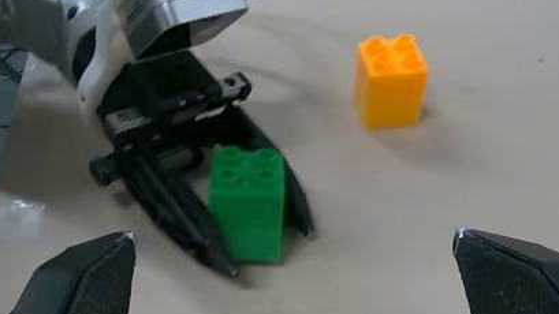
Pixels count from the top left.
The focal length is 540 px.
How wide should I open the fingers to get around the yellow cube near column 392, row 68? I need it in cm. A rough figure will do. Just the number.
4

